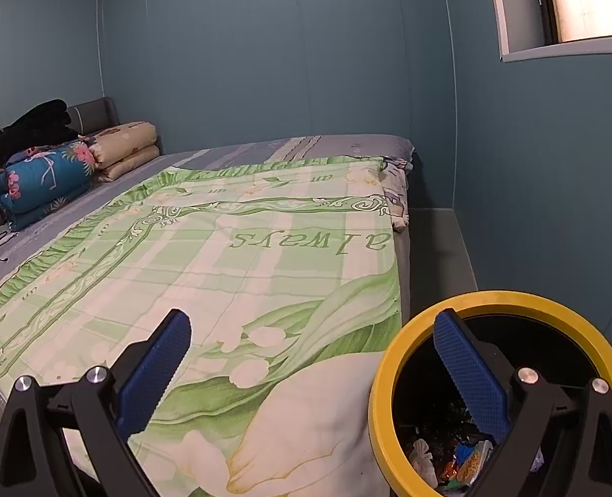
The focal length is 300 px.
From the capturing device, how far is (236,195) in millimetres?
897

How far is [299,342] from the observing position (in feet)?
1.265

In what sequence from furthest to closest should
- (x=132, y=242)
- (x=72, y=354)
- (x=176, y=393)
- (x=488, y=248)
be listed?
(x=488, y=248)
(x=132, y=242)
(x=72, y=354)
(x=176, y=393)

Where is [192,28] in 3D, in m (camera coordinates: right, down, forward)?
(-0.798, -1.479, 1.550)

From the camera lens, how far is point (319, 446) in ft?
0.836

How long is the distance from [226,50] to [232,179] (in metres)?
1.195

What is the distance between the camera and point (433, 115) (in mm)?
1476

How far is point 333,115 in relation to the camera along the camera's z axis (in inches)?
65.09

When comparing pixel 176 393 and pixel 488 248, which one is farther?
pixel 488 248

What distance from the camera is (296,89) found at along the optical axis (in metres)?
1.624

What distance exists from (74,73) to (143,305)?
2505 mm

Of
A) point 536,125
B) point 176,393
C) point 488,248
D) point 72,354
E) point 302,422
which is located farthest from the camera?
point 488,248

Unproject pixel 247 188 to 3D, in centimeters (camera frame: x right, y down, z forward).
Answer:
(-18.5, -18.7, 92.5)

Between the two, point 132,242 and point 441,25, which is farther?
point 441,25

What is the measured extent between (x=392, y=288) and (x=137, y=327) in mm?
428

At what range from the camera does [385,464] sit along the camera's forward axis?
0.176 meters

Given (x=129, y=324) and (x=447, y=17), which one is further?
(x=447, y=17)

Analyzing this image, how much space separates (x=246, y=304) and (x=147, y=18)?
239.7 cm

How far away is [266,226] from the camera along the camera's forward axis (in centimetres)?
69.2

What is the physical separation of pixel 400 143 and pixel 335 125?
17.41 inches

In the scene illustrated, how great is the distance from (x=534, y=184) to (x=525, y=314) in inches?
18.43

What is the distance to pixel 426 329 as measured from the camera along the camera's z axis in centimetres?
29.0

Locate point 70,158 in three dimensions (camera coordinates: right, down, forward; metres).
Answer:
(-1.322, -0.465, 1.251)
